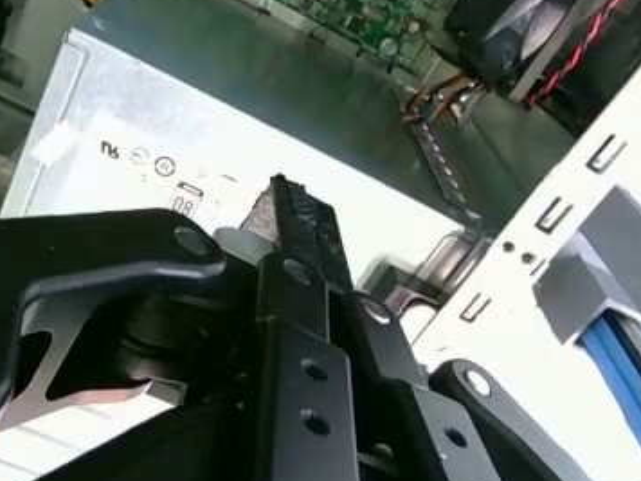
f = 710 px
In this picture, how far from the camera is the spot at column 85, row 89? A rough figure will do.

20 cm

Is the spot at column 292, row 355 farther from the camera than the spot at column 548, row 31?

no

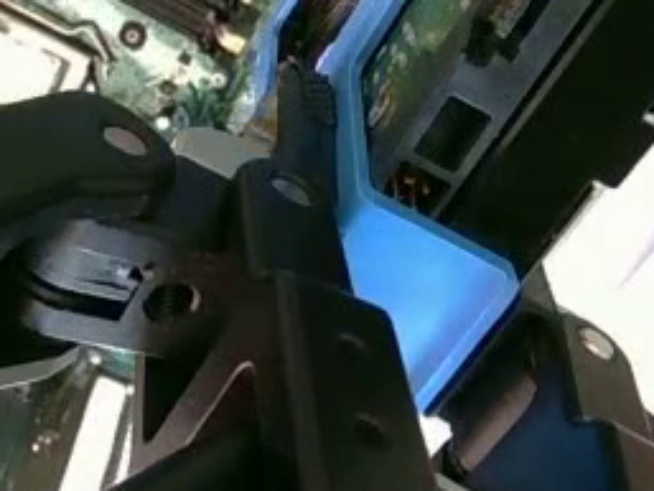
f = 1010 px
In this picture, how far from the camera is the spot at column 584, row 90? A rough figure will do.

12 cm

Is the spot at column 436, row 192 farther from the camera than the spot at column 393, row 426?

yes

